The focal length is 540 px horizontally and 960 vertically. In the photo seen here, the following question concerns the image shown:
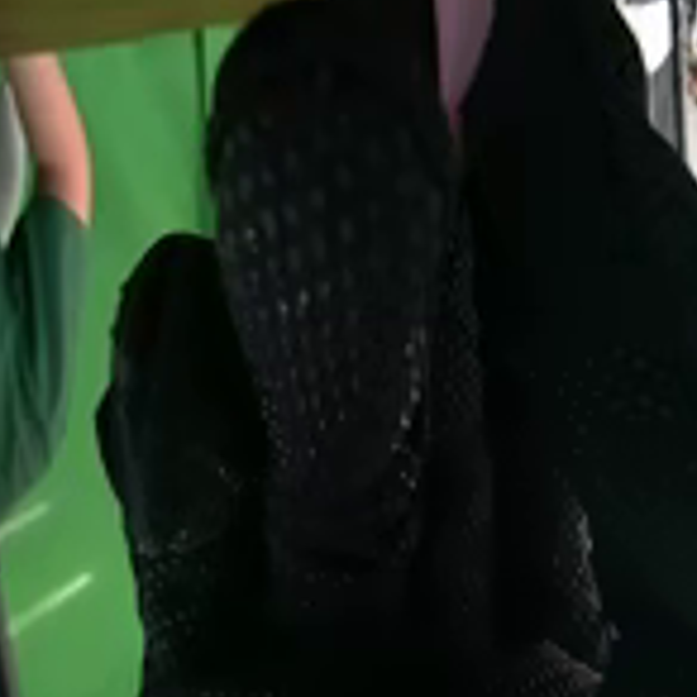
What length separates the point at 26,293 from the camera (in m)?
0.809

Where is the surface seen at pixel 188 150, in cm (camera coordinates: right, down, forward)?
(-36.3, -25.4, 124.7)

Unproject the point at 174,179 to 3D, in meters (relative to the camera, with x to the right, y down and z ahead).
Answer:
(-0.388, -0.213, 1.224)

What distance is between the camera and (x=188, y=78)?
1242mm

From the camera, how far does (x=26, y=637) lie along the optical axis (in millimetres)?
1093

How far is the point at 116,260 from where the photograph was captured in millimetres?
1146

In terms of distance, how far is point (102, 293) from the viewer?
3.707 ft

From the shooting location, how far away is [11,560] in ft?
3.525

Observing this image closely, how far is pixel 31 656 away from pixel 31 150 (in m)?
0.623

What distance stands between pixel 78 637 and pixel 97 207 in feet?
1.656

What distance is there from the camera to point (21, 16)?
305mm

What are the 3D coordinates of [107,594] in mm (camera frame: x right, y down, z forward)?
(-518, 298, 1189)

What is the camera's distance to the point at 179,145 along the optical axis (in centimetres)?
123.1

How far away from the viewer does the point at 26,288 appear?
0.809 meters
